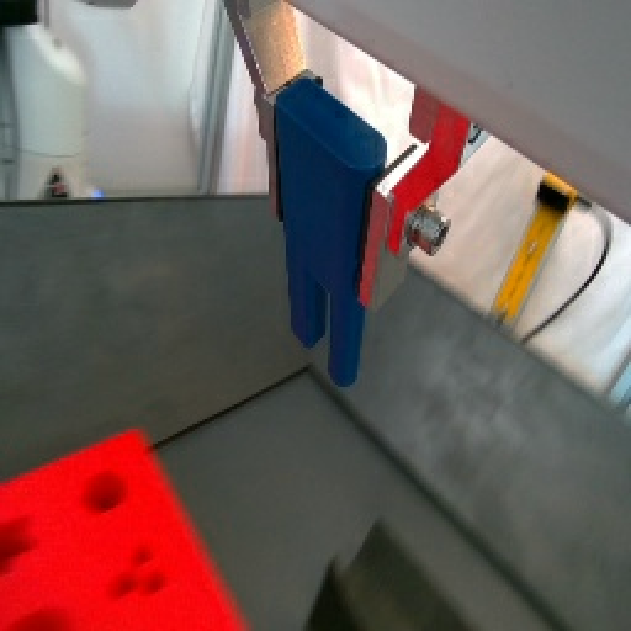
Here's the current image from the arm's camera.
Answer this for the image: the point at [50, 484] closer to the camera than the point at [590, 449]? Reply YES or NO. -> YES
Determine the additional camera distance of the point at [117, 25] over the point at [149, 607]. Tell me briefly. -> By about 55.3 cm.
If you measured from the camera, would the point at [607, 439] or the point at [200, 87] be closer? Tell me briefly. -> the point at [607, 439]
The point at [149, 607] to the point at [50, 484], how far? Answer in a sentence. -> It's about 11.6 cm.
What's the range from the camera to the point at [252, 294]? Tell me briefly. -> 54.1 cm from the camera.
